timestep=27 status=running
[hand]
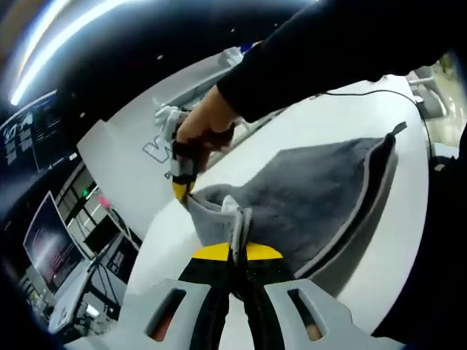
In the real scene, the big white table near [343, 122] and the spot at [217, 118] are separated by 0.3 metres, point to point.
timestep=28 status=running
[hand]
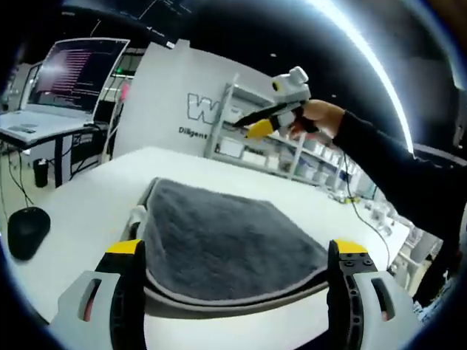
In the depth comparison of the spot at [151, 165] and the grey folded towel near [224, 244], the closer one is the grey folded towel near [224, 244].
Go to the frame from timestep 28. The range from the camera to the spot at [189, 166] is 0.7 metres.
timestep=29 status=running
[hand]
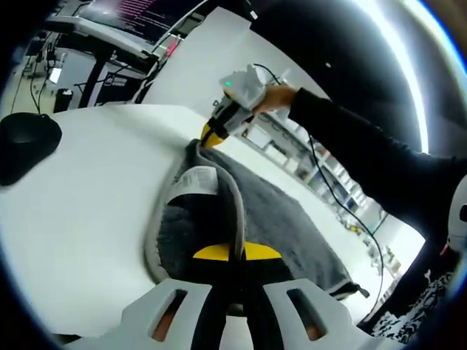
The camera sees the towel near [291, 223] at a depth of 0.3 metres.
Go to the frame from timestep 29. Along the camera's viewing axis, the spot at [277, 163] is 2.7 metres out.
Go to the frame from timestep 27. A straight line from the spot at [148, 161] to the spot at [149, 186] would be 0.5 metres long.
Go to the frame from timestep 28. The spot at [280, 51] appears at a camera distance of 2.0 metres.
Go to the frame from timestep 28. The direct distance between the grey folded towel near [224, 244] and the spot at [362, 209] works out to 1.4 metres.
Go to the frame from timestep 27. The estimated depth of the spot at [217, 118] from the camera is 0.2 metres.
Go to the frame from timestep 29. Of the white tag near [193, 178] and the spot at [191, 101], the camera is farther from the spot at [191, 101].
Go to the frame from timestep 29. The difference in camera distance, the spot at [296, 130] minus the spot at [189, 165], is 2.0 metres.
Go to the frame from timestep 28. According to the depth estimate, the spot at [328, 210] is 0.7 metres from the camera.
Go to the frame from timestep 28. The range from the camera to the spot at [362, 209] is 1.0 metres.
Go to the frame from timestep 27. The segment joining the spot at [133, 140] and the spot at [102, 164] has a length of 0.8 metres.
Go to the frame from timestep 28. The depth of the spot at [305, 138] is 3.3 metres.
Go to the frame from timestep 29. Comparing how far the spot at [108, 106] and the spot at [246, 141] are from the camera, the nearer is the spot at [108, 106].
